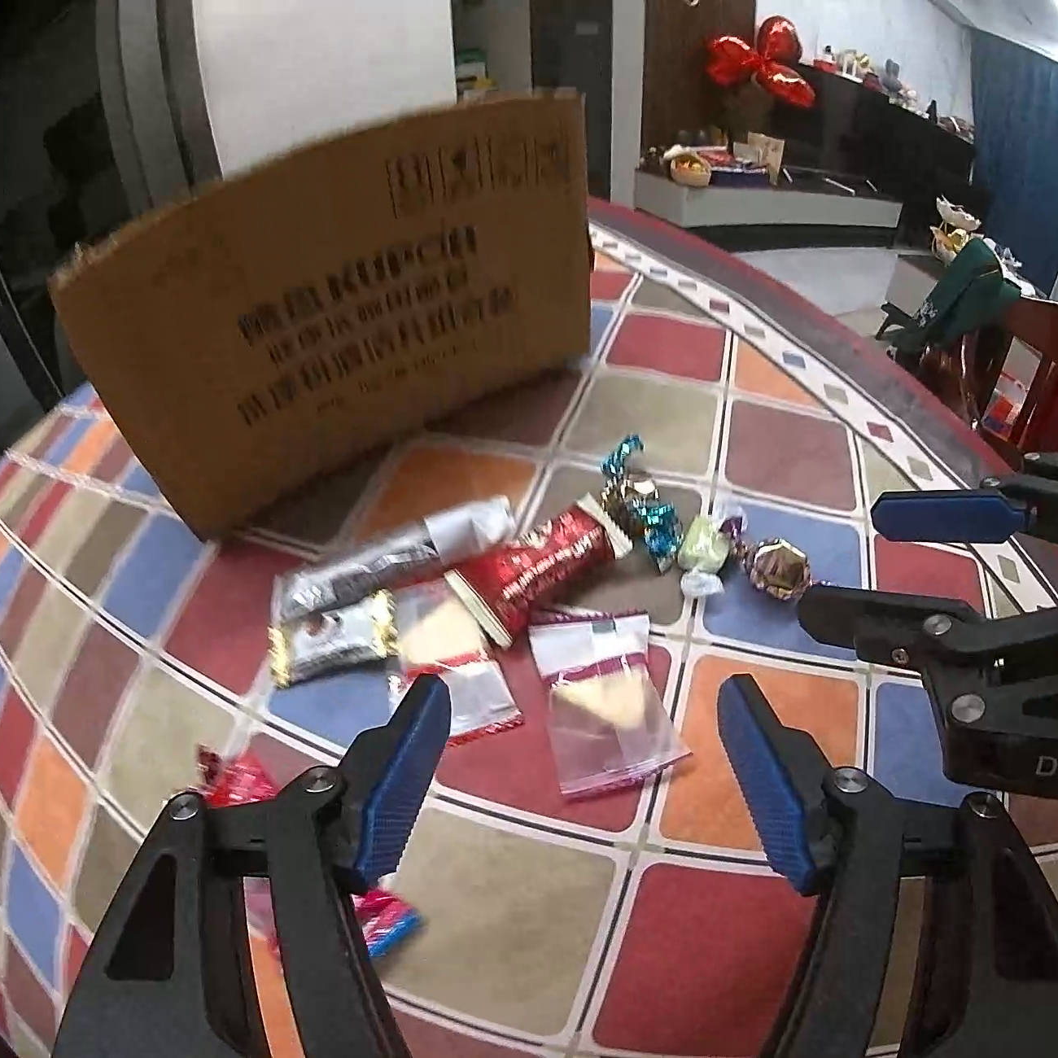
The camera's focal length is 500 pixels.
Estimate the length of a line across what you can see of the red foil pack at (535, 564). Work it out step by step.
True size: about 6.3 cm
Edges: (472, 613), (605, 512)
Apparent size = sqrt((605 - 472)^2 + (613 - 512)^2) = 167 px
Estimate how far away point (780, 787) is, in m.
0.076
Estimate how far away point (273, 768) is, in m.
0.145
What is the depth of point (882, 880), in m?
0.049
